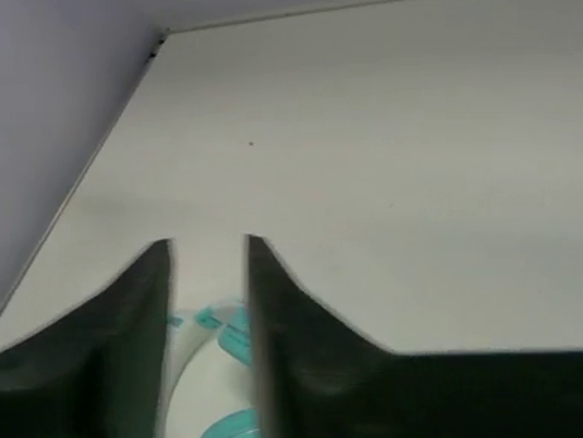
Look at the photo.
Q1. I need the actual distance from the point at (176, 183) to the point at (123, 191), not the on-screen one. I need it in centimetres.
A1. 9.3 centimetres

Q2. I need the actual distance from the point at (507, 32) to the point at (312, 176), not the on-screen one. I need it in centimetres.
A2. 23.5 centimetres

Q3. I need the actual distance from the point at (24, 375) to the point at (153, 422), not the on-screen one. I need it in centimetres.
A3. 5.9 centimetres

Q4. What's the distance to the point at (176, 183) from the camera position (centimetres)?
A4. 71.6 centimetres

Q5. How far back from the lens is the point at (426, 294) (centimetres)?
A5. 48.4 centimetres

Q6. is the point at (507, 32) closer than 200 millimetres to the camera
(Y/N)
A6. N

